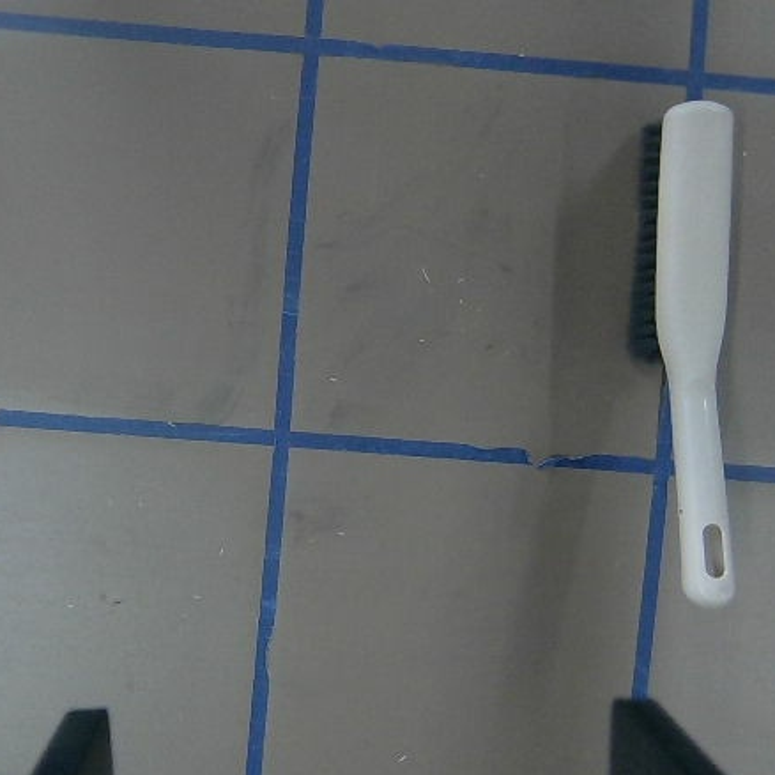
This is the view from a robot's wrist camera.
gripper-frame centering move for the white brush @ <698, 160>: right by 8.1 in, up by 6.8 in
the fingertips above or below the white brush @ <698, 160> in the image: below
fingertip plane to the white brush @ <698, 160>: 12.1 in
